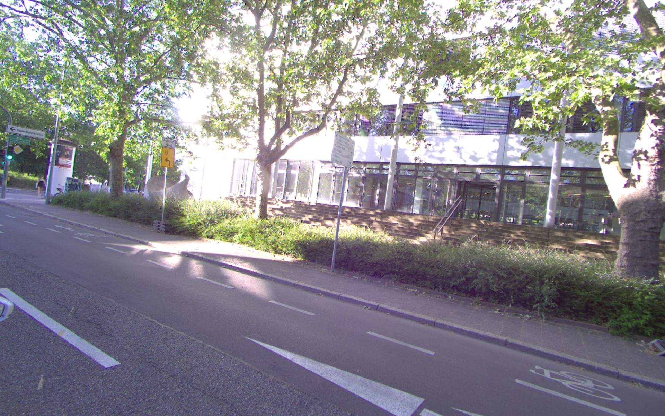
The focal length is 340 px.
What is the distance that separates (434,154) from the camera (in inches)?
832

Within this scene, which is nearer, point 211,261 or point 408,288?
point 408,288

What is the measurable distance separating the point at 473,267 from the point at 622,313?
2.69 meters

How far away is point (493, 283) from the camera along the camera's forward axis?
7282 mm

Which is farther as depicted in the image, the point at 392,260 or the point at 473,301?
the point at 392,260

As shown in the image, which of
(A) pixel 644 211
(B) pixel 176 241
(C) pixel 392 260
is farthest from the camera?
(B) pixel 176 241

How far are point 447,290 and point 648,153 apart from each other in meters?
4.65

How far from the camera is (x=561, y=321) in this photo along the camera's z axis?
21.7 feet

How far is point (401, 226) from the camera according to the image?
1638 cm

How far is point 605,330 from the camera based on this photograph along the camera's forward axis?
6.28 metres

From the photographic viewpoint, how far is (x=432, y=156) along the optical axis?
69.5 ft

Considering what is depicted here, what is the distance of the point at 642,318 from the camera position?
6.06m

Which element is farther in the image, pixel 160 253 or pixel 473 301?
pixel 160 253

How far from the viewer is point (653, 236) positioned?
21.5 feet

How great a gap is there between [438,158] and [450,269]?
14.1 metres

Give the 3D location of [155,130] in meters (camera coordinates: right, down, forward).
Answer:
(-10.11, -4.74, 19.32)

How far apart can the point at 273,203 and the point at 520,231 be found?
541 inches

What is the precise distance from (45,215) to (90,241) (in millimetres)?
7599

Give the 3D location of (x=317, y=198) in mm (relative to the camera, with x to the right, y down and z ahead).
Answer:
(-1224, -1398, 25892)

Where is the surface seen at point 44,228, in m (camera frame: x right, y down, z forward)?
(-9.48, 0.36, 11.19)

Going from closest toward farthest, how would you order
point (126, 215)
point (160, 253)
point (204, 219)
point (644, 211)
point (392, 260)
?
point (644, 211), point (392, 260), point (160, 253), point (204, 219), point (126, 215)

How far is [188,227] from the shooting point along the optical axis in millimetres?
12510

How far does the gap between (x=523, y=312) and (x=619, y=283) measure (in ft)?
5.63
